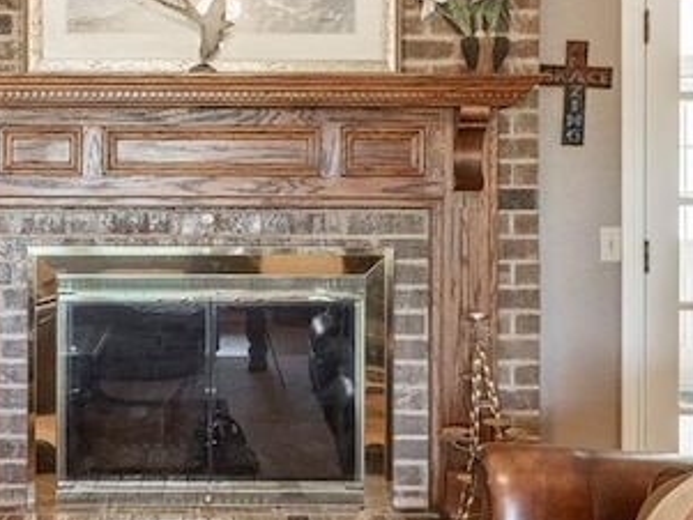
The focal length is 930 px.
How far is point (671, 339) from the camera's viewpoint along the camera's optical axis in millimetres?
3096

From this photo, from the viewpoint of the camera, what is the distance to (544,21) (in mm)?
2952

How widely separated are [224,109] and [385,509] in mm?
1278

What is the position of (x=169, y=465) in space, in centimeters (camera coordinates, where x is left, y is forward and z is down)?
(54, 285, 63)

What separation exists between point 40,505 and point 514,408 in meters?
1.45

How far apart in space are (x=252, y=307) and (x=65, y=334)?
1.87 ft

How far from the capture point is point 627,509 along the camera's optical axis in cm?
206

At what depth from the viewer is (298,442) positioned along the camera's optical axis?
9.50 feet

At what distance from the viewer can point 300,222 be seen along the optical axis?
2.80 m

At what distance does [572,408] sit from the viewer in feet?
10.0

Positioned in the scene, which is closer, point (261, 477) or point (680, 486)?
point (680, 486)

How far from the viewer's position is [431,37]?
9.20 feet

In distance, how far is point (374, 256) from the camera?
2833 mm

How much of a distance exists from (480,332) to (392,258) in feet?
1.09

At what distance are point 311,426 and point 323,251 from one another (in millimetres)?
538

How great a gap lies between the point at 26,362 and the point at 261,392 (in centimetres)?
72

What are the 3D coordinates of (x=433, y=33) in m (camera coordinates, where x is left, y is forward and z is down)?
(-0.26, 2.81, -0.68)

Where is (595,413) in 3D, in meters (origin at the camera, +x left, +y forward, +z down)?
(-0.76, 3.07, 0.47)

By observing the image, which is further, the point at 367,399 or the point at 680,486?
the point at 367,399

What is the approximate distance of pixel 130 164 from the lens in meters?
2.68

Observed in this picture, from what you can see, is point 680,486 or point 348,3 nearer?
point 680,486
